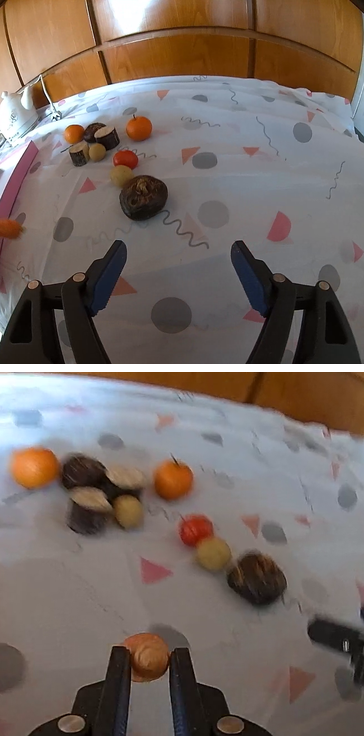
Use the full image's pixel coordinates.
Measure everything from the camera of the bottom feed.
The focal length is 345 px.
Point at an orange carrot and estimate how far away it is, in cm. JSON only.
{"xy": [148, 662], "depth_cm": 11.4}
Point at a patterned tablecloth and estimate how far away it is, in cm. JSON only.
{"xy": [50, 603], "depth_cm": 21.2}
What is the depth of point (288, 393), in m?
0.542
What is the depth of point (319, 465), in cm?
47.4
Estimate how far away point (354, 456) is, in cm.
54.4
